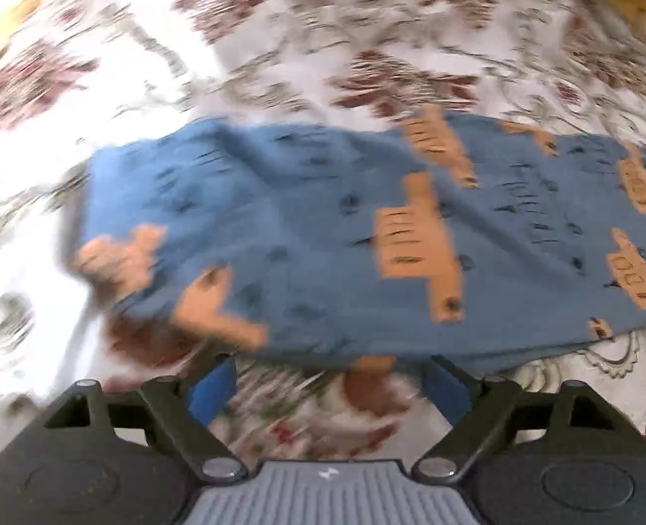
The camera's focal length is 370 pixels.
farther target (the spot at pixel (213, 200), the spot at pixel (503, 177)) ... The spot at pixel (503, 177).
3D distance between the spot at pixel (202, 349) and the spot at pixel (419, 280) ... 116 mm.
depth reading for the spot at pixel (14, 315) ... 132 mm.
